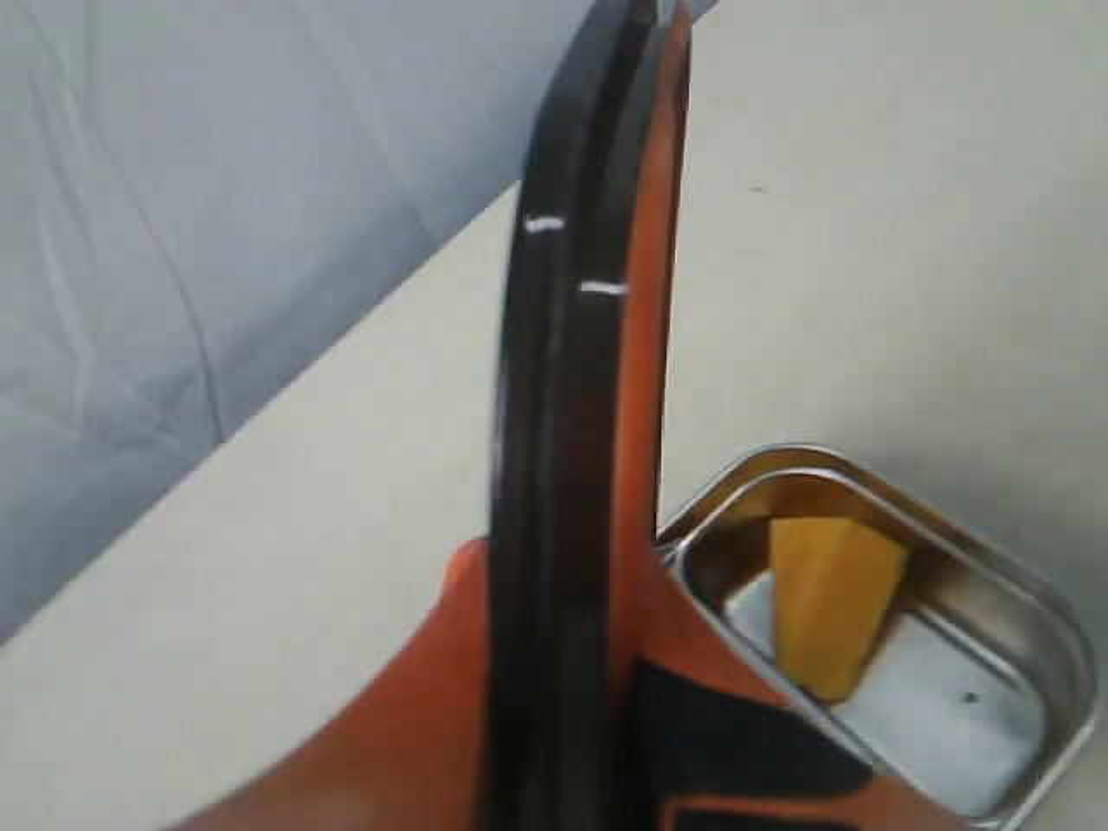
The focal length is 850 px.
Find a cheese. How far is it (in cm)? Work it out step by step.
Position in the image: (837, 570)
Edge pixels: (838, 518), (838, 700)
Apparent size = 700 - 518 = 182 px
Actual size ~ 7.2 cm
Depth = focal length * actual size / apparent size = 850 * 7.2 / 182 = 33.6 cm
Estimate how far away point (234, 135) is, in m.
0.563
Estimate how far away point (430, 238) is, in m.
0.712
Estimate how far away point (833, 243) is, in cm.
53.1
